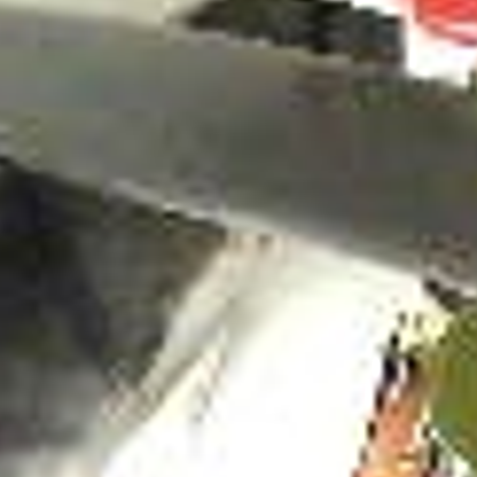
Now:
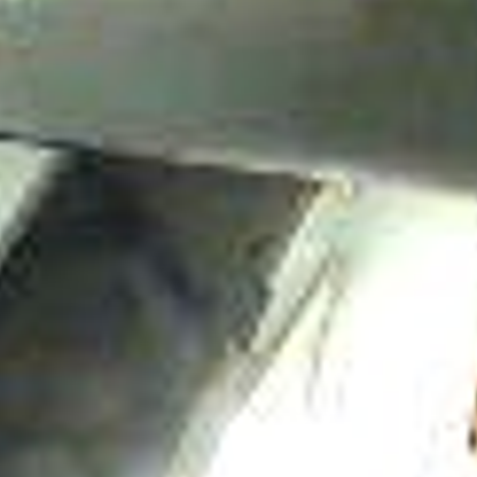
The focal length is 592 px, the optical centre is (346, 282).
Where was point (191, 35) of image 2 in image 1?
[135, 77]
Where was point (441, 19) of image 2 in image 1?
[367, 98]
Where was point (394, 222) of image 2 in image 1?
[297, 281]
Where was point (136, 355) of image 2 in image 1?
[33, 376]
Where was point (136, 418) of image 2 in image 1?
[24, 440]
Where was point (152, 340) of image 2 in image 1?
[50, 363]
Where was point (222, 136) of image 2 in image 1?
[155, 177]
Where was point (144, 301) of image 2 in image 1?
[49, 322]
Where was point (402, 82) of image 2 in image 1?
[324, 149]
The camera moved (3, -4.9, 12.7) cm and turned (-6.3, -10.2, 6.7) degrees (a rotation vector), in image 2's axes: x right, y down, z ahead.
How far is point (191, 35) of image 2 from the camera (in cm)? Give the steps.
Same point in image 1: (135, 77)
Lens distortion: too large to triangulate
Depth ≈ 168.2 cm
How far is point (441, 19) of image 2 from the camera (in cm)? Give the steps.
Same point in image 1: (367, 98)
Lens distortion: too large to triangulate
Depth ≈ 149.1 cm
